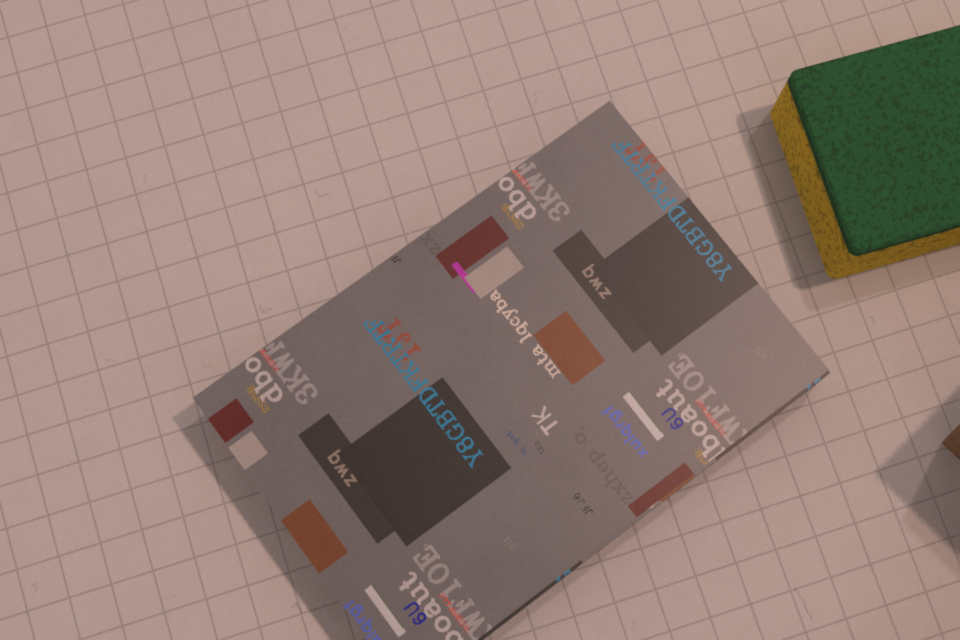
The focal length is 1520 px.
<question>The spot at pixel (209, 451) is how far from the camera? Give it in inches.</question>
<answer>21.0 in.</answer>
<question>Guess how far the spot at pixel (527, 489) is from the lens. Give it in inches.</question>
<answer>20.0 in.</answer>
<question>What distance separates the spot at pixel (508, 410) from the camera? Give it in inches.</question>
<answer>20.3 in.</answer>
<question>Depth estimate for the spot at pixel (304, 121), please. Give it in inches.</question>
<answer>22.1 in.</answer>
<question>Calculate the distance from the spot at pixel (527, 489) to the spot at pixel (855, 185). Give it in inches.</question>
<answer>6.0 in.</answer>
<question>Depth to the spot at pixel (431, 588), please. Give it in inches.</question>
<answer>19.7 in.</answer>
